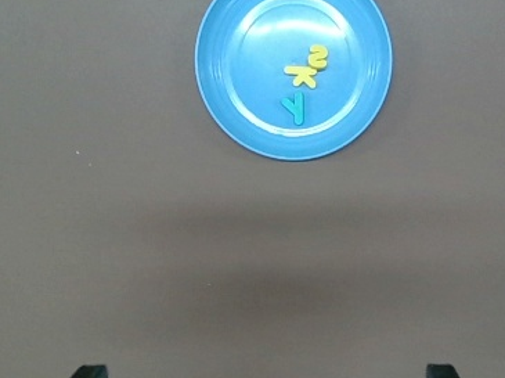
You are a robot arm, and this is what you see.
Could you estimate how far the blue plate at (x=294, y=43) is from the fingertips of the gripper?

43.2 centimetres

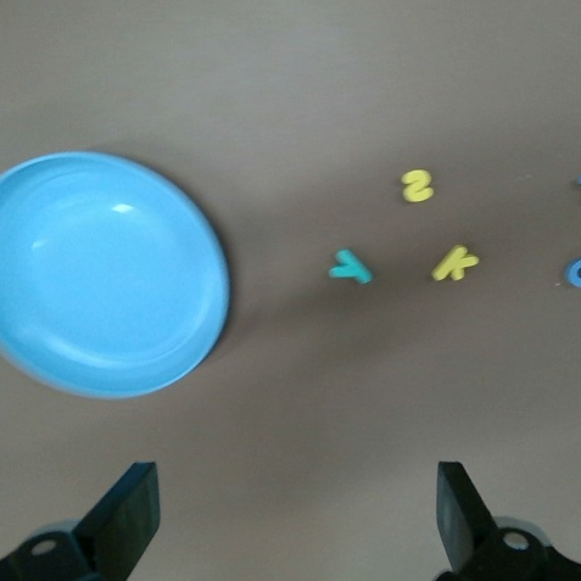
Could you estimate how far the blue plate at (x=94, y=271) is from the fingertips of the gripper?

28.8 centimetres

